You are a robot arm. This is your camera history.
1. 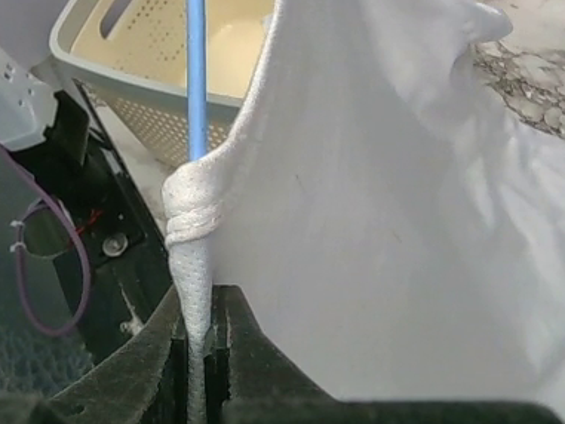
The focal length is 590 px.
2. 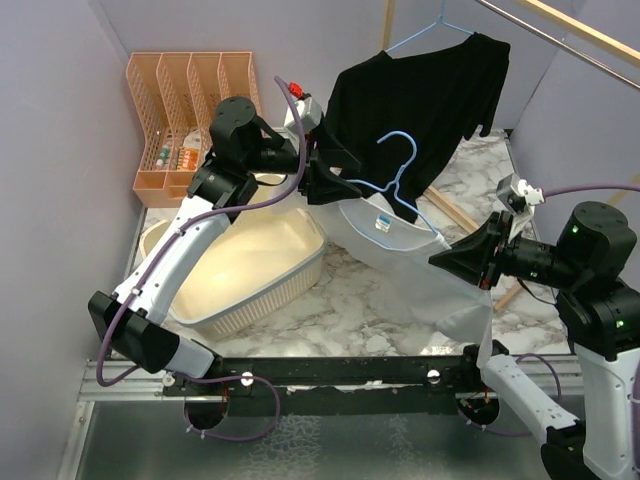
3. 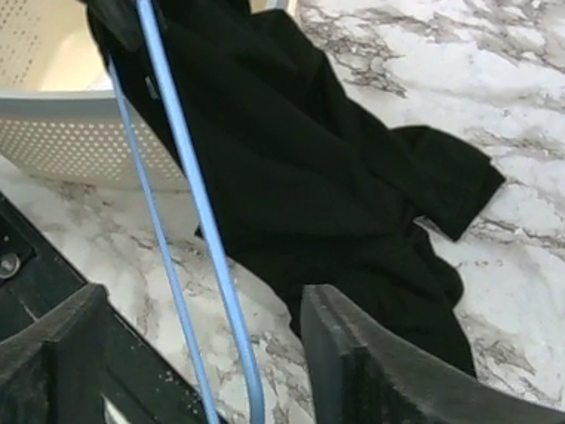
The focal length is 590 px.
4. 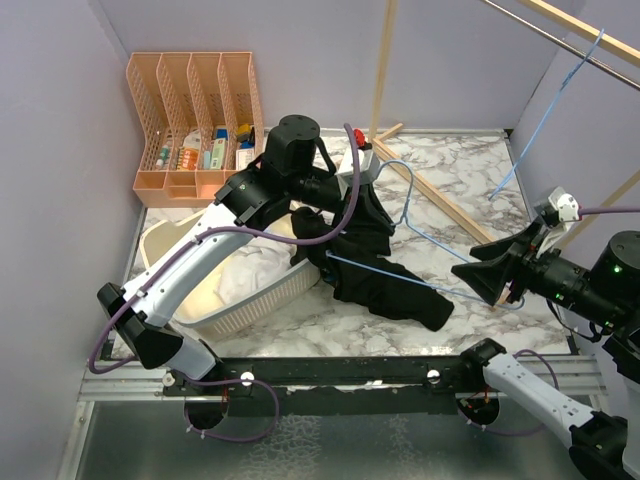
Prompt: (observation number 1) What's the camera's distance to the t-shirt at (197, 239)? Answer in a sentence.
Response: That's 5.0 inches.

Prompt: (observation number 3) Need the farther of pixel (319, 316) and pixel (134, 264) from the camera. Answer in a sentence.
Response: Pixel (134, 264) lies farther out.

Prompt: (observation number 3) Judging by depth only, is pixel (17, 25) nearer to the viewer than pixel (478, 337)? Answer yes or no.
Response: No

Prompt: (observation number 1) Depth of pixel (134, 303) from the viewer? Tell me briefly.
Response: 24.1 inches or so.

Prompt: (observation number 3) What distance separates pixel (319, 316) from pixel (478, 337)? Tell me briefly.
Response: Roughly 17.5 inches.

